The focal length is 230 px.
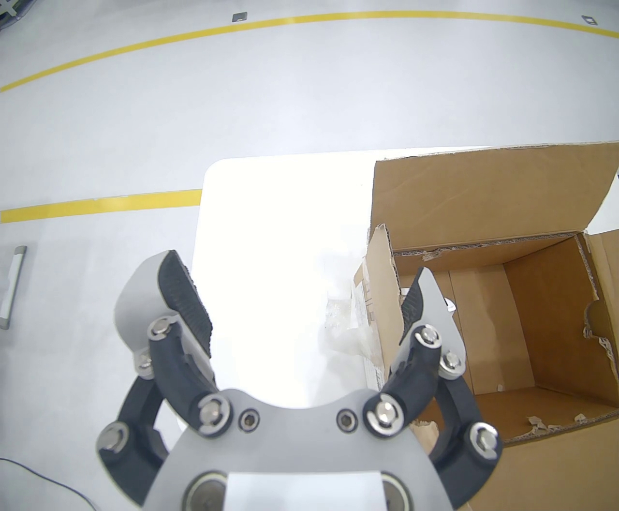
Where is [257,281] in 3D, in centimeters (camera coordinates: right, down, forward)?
(-8.7, 4.9, 46.7)

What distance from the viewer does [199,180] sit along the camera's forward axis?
1.27 metres

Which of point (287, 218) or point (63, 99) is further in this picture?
point (63, 99)

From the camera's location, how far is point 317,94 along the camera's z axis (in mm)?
1361

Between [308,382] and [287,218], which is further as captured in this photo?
[287,218]

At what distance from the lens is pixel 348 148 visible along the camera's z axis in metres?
1.24

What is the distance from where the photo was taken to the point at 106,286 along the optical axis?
1.15 metres

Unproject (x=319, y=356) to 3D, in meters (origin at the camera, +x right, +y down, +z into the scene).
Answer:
(0.035, 0.181, 0.420)

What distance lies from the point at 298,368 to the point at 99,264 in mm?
1340

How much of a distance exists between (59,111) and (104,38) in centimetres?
81.0

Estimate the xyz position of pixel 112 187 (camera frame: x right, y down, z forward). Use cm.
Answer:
(-111.8, -41.8, 131.5)

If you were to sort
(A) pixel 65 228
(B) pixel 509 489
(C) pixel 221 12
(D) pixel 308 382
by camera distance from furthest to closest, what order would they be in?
(C) pixel 221 12, (A) pixel 65 228, (D) pixel 308 382, (B) pixel 509 489

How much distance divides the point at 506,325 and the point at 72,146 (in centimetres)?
233.6

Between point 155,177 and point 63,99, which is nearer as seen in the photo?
point 155,177

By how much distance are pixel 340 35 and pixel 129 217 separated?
5.923ft

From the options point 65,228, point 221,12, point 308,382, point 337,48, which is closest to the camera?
point 308,382

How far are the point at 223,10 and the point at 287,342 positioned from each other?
8.270 feet

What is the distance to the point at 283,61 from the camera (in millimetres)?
1462

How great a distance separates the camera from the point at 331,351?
42.1 cm

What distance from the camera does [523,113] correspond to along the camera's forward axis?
1226 mm

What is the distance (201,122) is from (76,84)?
1265 mm

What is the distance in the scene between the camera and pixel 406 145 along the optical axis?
1.22 m

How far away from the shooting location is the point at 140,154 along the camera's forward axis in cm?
135.8
